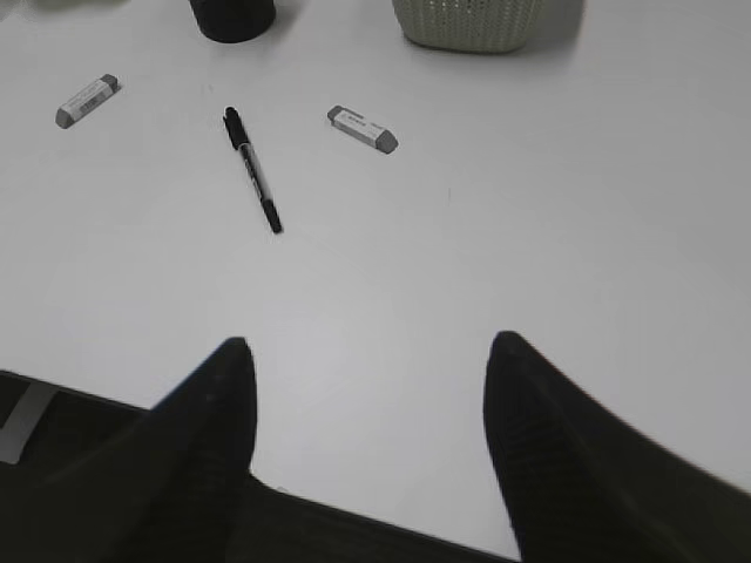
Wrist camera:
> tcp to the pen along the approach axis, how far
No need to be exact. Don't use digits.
Thirty-five centimetres
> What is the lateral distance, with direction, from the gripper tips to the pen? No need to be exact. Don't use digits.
Nine centimetres to the left
